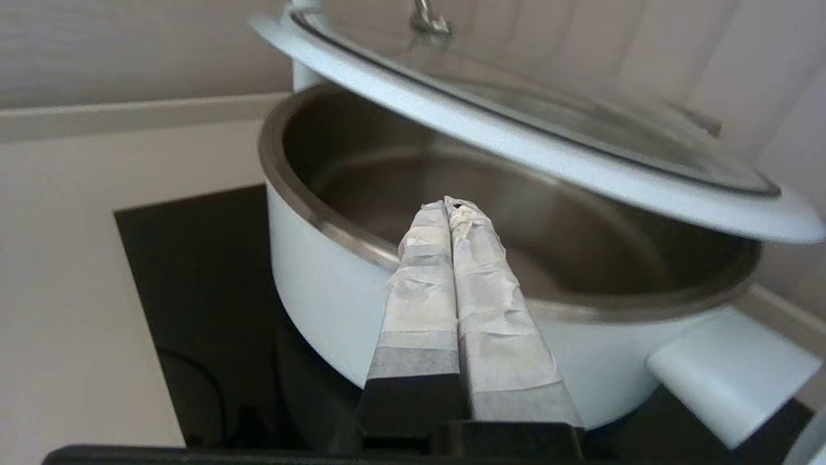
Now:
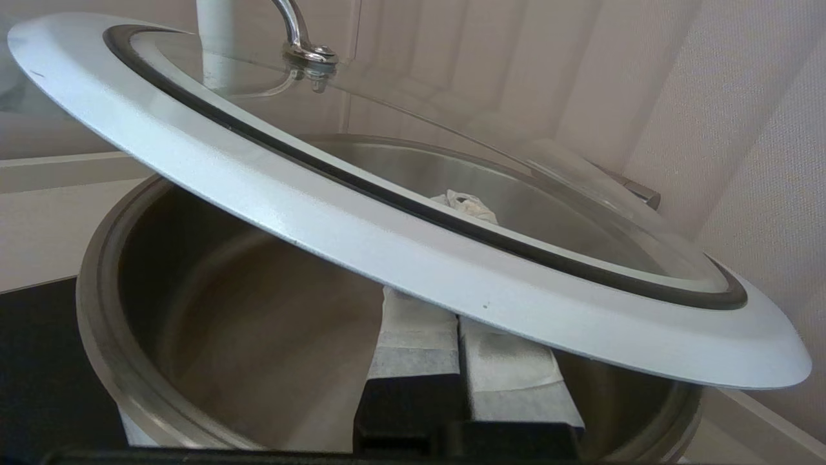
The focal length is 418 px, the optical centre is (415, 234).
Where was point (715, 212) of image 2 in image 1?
[775, 139]
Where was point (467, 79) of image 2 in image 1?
[532, 29]
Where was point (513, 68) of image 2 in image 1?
[579, 15]
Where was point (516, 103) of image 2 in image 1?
[581, 48]
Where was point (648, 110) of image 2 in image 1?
[712, 46]
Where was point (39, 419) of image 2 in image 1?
[225, 293]
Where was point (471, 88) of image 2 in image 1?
[536, 37]
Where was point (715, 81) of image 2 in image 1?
[783, 12]
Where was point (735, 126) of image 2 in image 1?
[800, 56]
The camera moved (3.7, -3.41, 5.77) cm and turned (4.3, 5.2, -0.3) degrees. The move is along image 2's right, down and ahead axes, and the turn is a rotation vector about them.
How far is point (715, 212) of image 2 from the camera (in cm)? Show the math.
Same point in image 1: (775, 139)
Lens distortion: small
With the camera's turn undone = (775, 139) rotated by (-4.3, -5.2, 0.3) degrees = (710, 178)
Parallax in y = 178 - 212 = -34 px
Pixels from centre = 178 - 234 = -56 px
Depth = (focal length * move down - pixels from centre * move ahead) / parallax = (418 * (-3.41) - (-56) * 5.77) / (-34) = (-1425.38 - (-323.12)) / (-34) = -1102.26 / (-34) = 32.4 cm
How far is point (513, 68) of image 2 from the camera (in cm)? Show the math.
Same point in image 1: (579, 15)
Lens distortion: small
With the camera's turn undone = (579, 15) rotated by (-4.3, -5.2, 0.3) degrees = (533, 60)
Parallax in x = 533 - 513 = 20 px
Pixels from centre = 533 - 415 = 118 px
Depth = (focal length * move right - pixels from centre * move ahead) / parallax = (418 * 3.7 - 118 * 5.77) / 20 = (1546.6 - 680.86) / 20 = 865.74 / 20 = 43.3 cm
